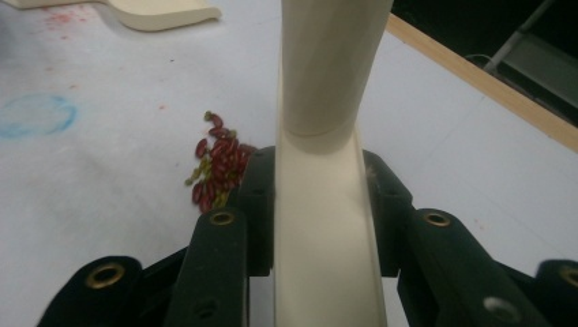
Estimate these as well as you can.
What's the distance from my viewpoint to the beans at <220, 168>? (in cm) That's 21.6 centimetres.
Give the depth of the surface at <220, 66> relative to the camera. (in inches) It's 11.3 inches away.
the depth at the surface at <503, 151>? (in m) Maybe 0.297 metres.
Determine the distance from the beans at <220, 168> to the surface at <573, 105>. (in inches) That's roughly 66.9 inches.
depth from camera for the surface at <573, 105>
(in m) 1.288 metres or so.
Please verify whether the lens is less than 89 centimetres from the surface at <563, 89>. No
